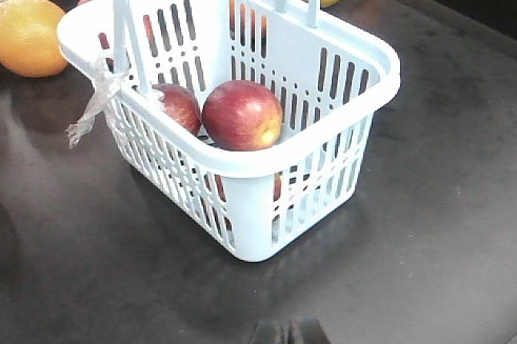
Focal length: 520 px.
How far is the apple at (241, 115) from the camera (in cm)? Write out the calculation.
True size ≈ 8.1 cm
Endpoints: (202, 115), (282, 115)
Size in pixels = 282 - 202 = 80 px
Depth = focal length * true size / size in pixels = 520 * 8.1 / 80 = 52.6 cm
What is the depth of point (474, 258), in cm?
47.5
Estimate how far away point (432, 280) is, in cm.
45.9
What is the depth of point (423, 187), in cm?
53.4
